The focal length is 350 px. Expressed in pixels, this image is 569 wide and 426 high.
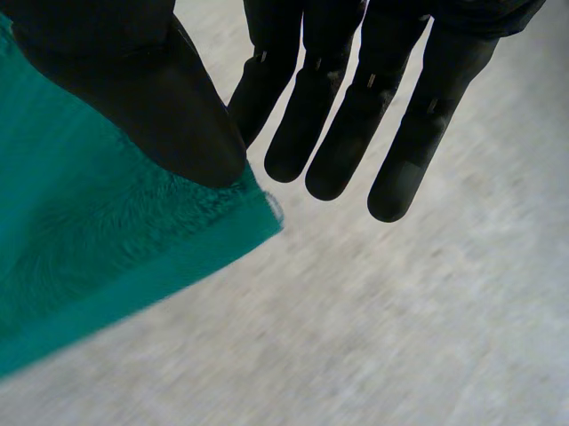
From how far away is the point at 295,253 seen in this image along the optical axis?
0.554 meters

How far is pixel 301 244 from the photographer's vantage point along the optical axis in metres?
0.552

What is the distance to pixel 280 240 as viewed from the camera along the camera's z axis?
0.542m

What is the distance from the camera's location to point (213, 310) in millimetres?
502

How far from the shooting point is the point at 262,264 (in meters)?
0.540

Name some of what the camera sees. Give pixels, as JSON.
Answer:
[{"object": "towel", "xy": [99, 249]}]

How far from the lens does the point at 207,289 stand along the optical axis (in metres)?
0.504
